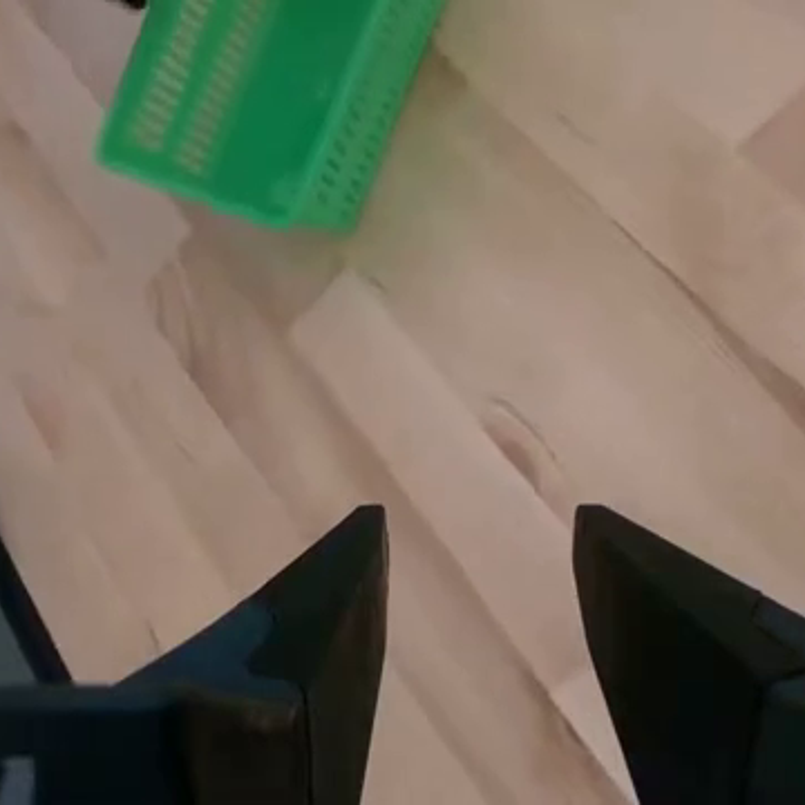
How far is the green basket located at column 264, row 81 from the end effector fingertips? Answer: 30.2 cm.
